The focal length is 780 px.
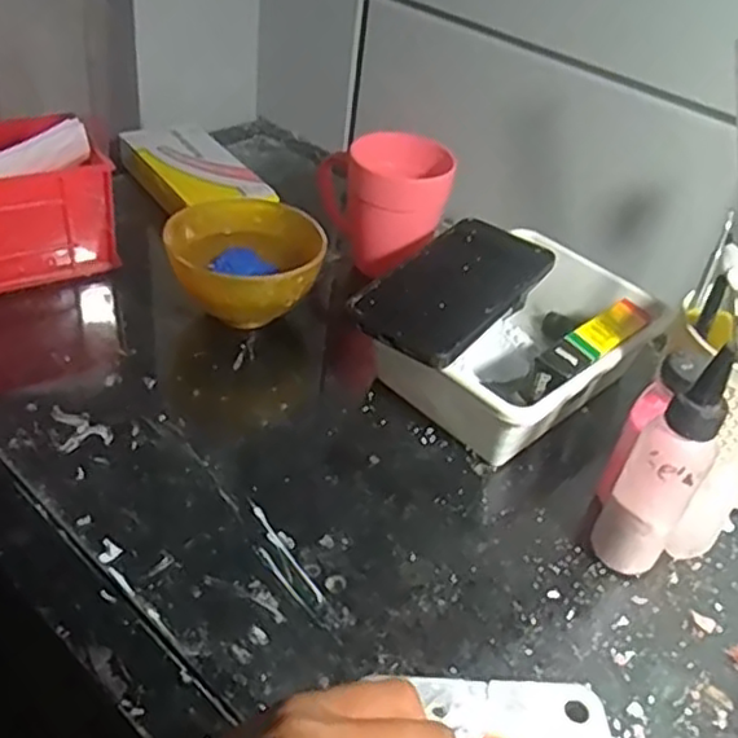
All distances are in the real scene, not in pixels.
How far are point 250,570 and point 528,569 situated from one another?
15.3 cm

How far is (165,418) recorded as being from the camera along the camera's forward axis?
486 millimetres

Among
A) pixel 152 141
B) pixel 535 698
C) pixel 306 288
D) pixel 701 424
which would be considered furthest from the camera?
pixel 152 141

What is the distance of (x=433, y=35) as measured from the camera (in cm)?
68.5

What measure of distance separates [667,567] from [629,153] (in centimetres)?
33.1

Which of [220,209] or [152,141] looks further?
[152,141]

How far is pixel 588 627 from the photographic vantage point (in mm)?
412

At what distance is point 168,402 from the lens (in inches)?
19.58

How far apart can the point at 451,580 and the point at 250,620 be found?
0.109 metres

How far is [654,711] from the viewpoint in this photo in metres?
0.379

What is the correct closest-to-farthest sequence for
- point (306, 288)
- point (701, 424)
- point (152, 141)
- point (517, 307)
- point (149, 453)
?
point (701, 424) → point (149, 453) → point (306, 288) → point (517, 307) → point (152, 141)

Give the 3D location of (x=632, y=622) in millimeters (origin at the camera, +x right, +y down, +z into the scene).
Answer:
(140, 135, 417)

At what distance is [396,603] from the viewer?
409 mm

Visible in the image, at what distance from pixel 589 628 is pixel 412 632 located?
9.5cm

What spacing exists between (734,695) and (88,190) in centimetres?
50.2

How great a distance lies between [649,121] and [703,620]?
373mm

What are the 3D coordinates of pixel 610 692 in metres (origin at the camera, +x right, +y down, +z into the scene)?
(0.118, 0.159, 0.385)

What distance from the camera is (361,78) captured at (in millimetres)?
743

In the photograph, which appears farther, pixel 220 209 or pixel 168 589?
pixel 220 209

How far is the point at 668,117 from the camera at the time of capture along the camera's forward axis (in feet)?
1.949

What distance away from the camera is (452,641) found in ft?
1.302

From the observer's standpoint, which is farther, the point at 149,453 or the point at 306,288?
the point at 306,288

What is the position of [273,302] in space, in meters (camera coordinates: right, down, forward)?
(-0.064, -0.045, 0.527)
